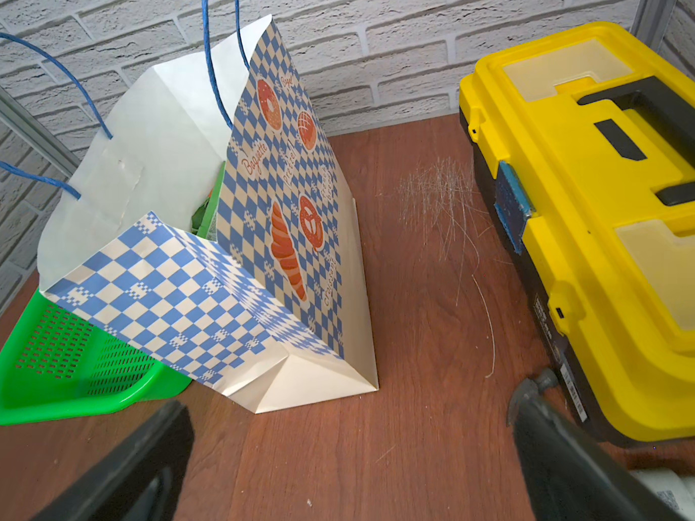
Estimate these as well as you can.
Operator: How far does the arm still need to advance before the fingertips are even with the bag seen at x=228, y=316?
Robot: 155 millimetres
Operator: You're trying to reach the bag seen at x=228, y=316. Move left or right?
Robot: left
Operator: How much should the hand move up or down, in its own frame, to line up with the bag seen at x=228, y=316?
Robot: down 97 millimetres
